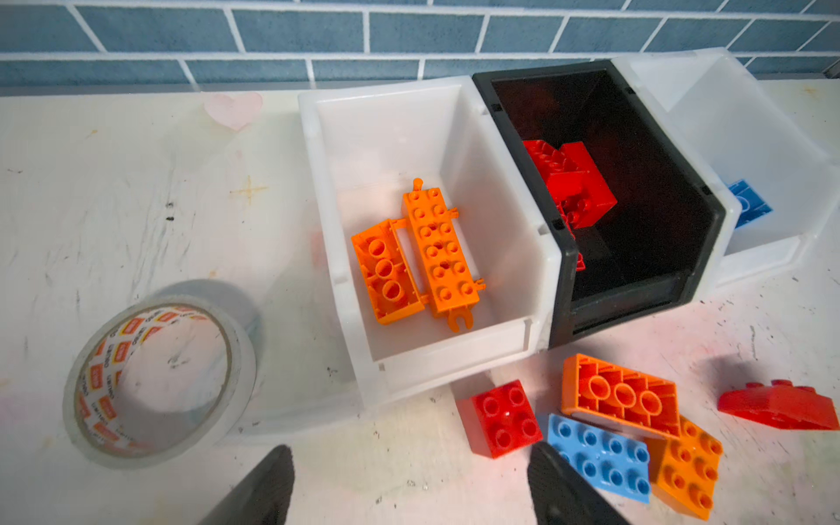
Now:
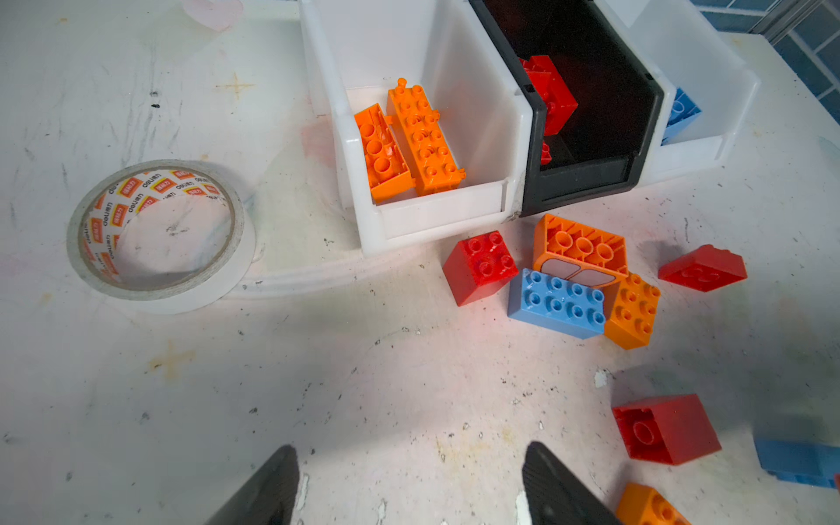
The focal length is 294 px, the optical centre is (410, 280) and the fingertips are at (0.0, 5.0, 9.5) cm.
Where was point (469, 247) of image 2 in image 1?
[483, 407]
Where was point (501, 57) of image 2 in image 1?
[525, 182]
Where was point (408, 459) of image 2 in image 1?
out of view
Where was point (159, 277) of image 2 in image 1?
[156, 418]
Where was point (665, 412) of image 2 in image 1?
out of view
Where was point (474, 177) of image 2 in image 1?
[495, 294]
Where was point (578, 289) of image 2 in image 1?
[616, 445]
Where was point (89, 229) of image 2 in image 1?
[87, 379]
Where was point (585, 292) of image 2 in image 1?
[625, 449]
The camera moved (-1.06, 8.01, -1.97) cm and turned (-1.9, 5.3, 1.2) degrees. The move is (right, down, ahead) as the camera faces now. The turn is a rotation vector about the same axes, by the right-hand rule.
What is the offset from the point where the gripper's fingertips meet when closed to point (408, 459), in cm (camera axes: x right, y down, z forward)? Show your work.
Match in image 1: out of view, so can't triangulate
Depth ≈ 17.7 cm
Right of the camera ≈ -0.1 cm
Down from the camera ≈ 10.0 cm
Offset = (right, down, depth) - fingertips = (-0.1, 10.0, 17.7) - (0.0, 5.0, 9.5) = (-0.1, 5.0, 8.2) cm
Would the fingertips close on that exact spot? no
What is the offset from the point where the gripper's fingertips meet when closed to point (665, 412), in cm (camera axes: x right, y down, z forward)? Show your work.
Match in image 1: out of view, so can't triangulate
Depth ≈ 18.4 cm
Right of the camera ≈ 16.0 cm
Down from the camera ≈ 7.7 cm
Offset = (right, down, depth) - fingertips = (16.0, 7.7, 18.4) - (0.0, 5.0, 9.5) = (16.0, 2.7, 8.9) cm
Would the fingertips close on that exact spot? no
